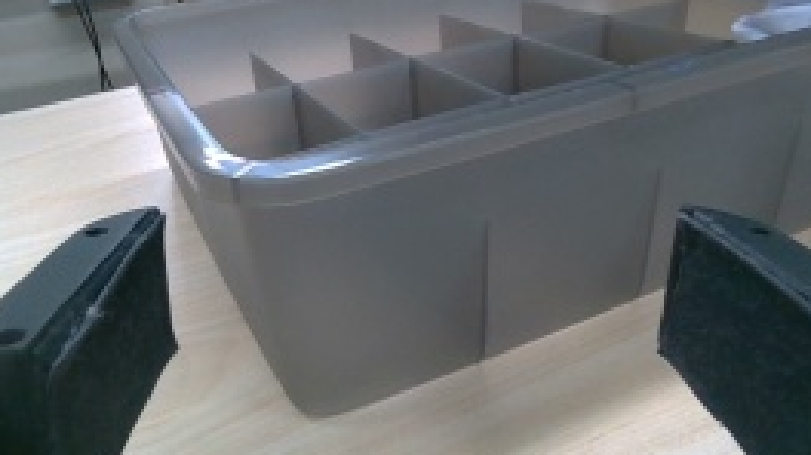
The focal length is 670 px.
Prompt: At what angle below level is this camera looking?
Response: 30°

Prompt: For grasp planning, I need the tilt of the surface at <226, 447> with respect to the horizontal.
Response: 0°

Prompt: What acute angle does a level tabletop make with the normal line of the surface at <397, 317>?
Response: 4°

